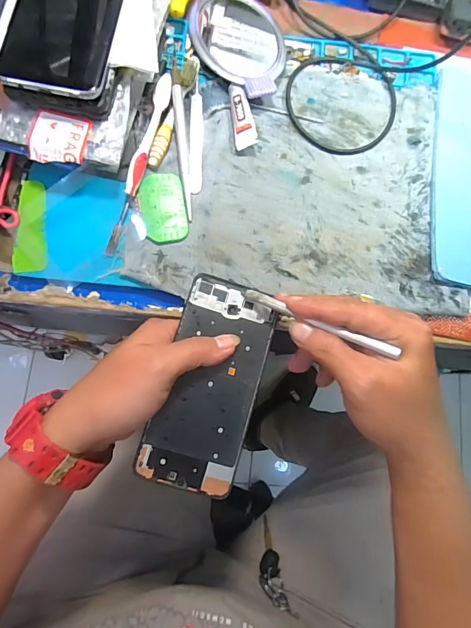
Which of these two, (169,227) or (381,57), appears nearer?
(169,227)

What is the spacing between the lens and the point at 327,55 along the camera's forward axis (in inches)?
13.81

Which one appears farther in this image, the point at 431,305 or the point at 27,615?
the point at 27,615

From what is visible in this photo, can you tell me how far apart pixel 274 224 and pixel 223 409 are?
0.16m

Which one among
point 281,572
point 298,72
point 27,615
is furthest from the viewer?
point 281,572

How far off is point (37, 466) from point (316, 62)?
1.300ft

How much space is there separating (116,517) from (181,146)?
1.318 ft

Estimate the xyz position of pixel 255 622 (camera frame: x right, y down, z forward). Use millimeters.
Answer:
(16, 256, 340)

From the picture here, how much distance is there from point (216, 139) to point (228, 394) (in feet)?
0.69

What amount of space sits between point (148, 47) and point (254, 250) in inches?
6.94

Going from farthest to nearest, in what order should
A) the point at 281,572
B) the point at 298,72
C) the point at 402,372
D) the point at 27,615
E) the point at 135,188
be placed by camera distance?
the point at 281,572, the point at 27,615, the point at 298,72, the point at 135,188, the point at 402,372

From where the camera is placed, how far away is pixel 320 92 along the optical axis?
346mm

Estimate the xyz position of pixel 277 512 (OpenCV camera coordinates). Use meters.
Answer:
(0.058, 0.273, 0.555)

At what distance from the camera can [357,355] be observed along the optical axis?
257mm

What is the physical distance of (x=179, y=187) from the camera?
1.043 feet

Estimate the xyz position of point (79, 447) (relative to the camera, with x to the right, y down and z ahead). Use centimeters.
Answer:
(-10.4, 8.8, 26.6)

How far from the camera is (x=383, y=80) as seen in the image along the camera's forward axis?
0.35 metres

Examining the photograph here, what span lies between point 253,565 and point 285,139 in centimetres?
49.5

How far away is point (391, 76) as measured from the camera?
1.161 feet

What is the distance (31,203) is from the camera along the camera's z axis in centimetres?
30.2

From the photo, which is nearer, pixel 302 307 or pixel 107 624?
pixel 302 307

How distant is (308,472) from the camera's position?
2.089ft

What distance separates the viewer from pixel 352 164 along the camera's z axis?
34.2 centimetres
